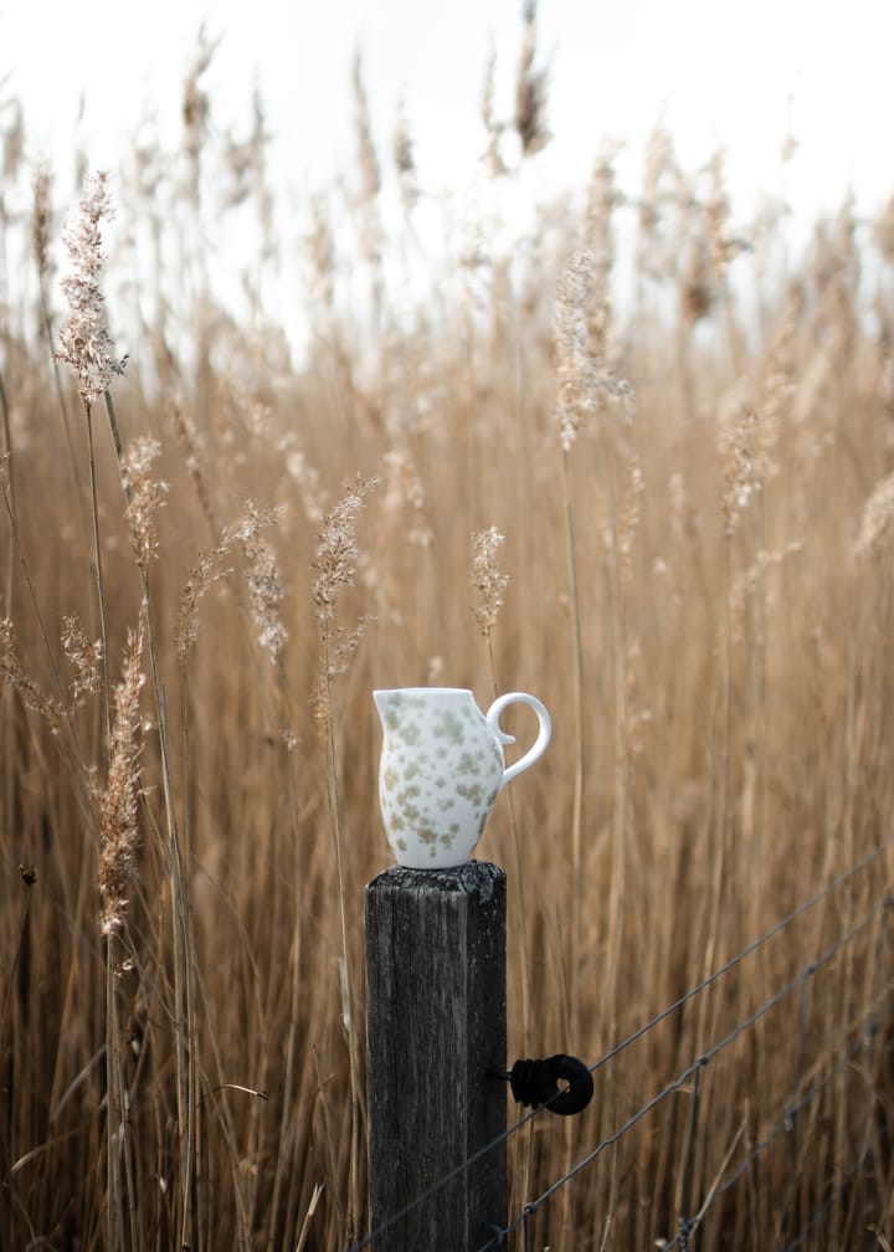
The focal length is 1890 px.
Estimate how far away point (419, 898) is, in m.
1.12
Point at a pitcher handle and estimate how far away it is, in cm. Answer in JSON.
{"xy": [510, 738], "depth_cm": 120.0}
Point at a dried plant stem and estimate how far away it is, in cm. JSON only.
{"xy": [179, 903], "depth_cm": 113.0}
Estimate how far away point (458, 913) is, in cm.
110.6
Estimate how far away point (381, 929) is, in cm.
113.4
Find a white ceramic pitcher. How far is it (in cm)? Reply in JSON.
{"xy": [445, 770], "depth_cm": 114.9}
